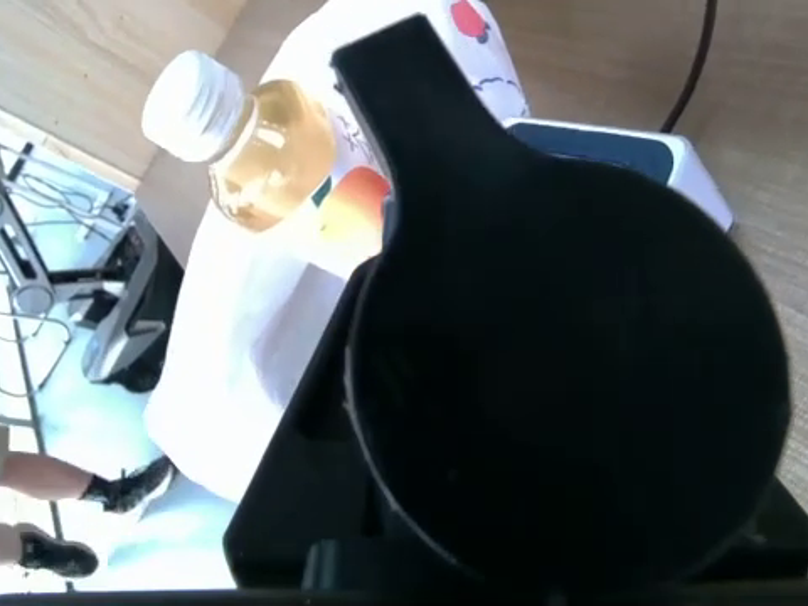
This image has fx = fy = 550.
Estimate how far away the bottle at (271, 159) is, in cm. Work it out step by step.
True size ≈ 6.3 cm
Endpoints: (228, 215), (316, 101)
Size in pixels = √((316 − 228)² + (215 − 101)²) = 144 px
Distance = focal length × true size ÷ size in pixels = 550 × 6.3 ÷ 144 = 24.1 cm
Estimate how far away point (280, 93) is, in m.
0.23
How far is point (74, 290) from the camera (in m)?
1.88
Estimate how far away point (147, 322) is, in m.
1.83
